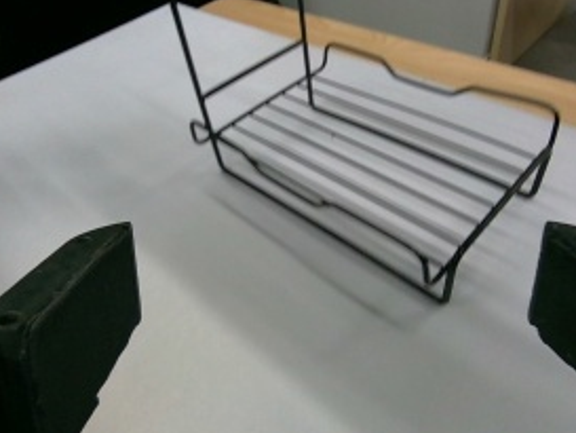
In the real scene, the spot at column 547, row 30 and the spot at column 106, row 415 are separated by 78 inches, point to point.
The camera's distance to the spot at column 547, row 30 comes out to 67 inches.
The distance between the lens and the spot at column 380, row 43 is 20 inches.
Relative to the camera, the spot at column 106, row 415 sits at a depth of 9 inches.
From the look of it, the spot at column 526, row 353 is 9 inches from the camera.
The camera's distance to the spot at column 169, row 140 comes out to 16 inches.
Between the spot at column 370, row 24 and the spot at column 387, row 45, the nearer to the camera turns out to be the spot at column 387, row 45.
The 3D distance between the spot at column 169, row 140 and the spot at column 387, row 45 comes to 11 inches.
